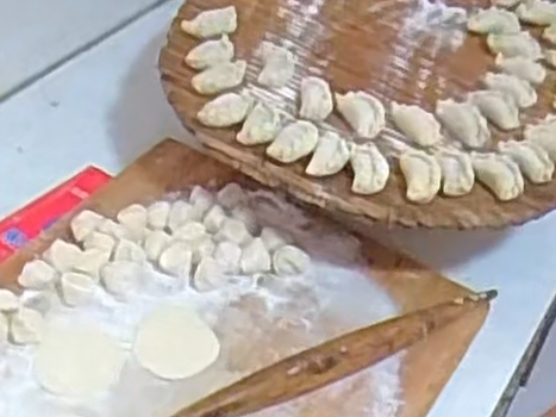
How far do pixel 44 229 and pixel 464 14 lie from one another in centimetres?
50.3

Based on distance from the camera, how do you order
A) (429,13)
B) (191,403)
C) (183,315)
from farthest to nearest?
(429,13)
(183,315)
(191,403)

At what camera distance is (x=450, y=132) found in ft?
2.739

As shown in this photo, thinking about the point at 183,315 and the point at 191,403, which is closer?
the point at 191,403

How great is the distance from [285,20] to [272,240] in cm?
27.1

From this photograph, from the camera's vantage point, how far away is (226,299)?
0.807 m

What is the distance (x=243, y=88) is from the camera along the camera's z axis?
33.62 inches

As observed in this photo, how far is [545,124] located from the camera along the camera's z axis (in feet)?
2.756

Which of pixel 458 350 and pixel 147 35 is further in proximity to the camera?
pixel 147 35

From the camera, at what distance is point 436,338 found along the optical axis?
2.604ft

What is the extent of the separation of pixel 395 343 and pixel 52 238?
32.4cm

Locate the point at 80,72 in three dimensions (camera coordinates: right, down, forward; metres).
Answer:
(-0.223, -0.155, 1.056)

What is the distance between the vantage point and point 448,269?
0.896 m

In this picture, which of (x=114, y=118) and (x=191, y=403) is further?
(x=114, y=118)

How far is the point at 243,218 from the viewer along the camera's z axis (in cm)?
86.7

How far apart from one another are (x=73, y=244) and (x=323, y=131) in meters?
0.242

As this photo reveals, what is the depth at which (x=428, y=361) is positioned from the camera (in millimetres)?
791

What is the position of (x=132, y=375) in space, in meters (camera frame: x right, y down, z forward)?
(-0.114, 0.132, 0.736)

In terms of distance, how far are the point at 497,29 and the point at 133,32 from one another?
1.475 ft

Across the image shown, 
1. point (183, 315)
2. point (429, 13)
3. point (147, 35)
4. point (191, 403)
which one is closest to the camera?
point (191, 403)

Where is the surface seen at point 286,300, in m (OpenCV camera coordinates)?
(0.008, 0.081, 0.813)

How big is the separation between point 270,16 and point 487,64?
235 millimetres

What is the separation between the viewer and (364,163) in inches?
30.67
